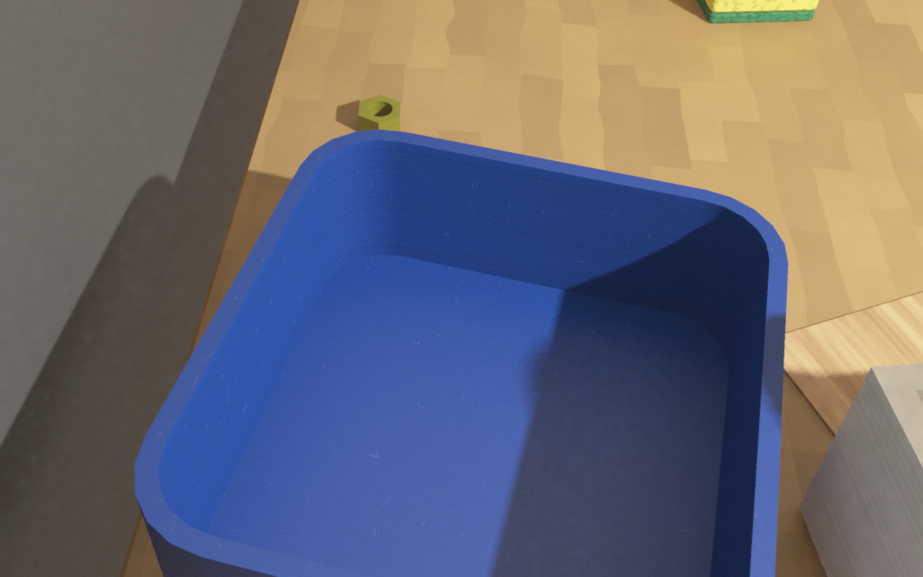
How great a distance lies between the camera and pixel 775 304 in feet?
1.09

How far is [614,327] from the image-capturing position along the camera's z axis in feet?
1.33

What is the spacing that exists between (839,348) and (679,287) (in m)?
0.07

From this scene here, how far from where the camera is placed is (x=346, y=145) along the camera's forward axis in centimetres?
38.0

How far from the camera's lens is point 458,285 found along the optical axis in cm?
41.6

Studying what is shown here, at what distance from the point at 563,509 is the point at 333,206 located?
0.469 ft

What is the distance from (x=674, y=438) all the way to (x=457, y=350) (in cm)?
8.7

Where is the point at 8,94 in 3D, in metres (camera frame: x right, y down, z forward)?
(-0.143, -0.061, 0.325)

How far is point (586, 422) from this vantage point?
0.37m

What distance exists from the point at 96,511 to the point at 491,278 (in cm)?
19.2

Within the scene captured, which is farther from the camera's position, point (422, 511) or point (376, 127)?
point (376, 127)

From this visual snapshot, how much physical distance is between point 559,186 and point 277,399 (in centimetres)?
12.9

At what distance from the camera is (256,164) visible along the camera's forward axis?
46.8cm

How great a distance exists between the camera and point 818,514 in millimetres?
338

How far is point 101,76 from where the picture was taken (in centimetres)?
40.4

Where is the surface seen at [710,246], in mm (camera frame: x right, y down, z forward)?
(92, -16, 380)

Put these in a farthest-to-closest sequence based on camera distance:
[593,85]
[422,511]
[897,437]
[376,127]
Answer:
[593,85]
[376,127]
[422,511]
[897,437]

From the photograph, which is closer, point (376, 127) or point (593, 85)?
point (376, 127)

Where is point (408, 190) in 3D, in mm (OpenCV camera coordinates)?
(-21, -38, 400)

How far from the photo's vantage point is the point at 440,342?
39.5cm

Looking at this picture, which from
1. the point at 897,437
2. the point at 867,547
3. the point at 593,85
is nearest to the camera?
the point at 897,437

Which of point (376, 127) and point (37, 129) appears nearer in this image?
point (37, 129)

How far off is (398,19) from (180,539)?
14.19 inches
